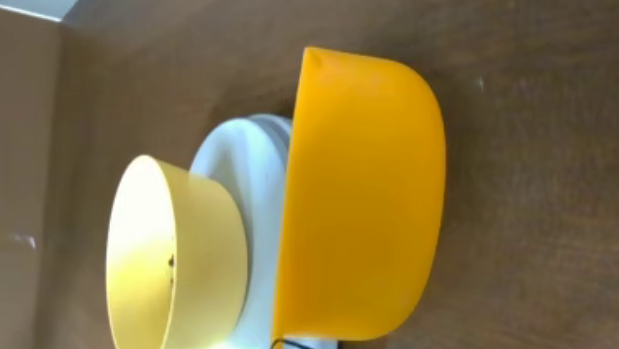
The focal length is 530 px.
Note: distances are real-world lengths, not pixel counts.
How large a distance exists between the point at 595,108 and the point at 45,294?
3.068ft

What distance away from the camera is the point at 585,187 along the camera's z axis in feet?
0.601

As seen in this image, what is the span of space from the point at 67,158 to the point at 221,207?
0.654 meters

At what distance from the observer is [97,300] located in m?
0.634

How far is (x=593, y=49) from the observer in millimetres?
188

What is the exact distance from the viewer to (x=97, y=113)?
2.341 ft

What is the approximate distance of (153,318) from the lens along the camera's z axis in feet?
1.049

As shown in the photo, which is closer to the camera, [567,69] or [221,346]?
[567,69]

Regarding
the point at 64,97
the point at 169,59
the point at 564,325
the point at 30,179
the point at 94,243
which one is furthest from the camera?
the point at 30,179

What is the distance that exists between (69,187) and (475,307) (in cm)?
74.8

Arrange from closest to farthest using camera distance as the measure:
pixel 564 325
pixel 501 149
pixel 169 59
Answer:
pixel 564 325, pixel 501 149, pixel 169 59

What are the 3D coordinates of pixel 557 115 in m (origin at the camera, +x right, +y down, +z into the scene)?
(0.088, -0.021, 0.195)

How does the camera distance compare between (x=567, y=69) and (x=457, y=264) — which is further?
(x=457, y=264)

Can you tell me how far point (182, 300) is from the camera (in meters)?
0.241

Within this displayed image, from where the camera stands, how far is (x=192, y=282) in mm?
245

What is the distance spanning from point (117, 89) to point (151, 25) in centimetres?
12.1

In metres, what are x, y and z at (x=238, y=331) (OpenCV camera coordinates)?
(-0.038, 0.084, 0.279)

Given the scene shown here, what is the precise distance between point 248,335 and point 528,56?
0.606 ft

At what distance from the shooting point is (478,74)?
22.4 cm

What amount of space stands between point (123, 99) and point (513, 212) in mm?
522

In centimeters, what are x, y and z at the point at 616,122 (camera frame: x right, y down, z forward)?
(9.9, -1.7, 17.9)

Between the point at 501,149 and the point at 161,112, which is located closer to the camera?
the point at 501,149

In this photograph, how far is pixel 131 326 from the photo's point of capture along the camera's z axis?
1.031 ft
